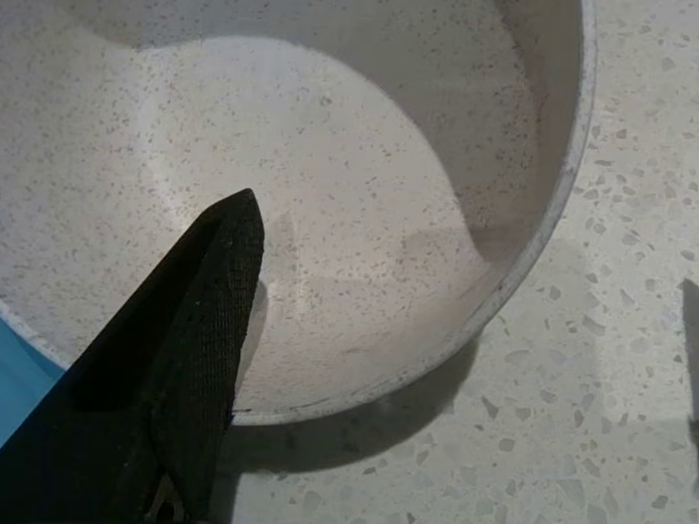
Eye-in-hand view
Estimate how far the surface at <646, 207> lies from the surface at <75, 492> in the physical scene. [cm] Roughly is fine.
roughly 14 cm
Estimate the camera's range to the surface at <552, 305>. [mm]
roughly 148 mm
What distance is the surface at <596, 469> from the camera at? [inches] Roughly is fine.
roughly 5 in
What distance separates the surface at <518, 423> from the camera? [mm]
roughly 135 mm
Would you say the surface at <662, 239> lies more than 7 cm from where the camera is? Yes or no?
yes
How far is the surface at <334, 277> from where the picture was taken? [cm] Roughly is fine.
roughly 16 cm
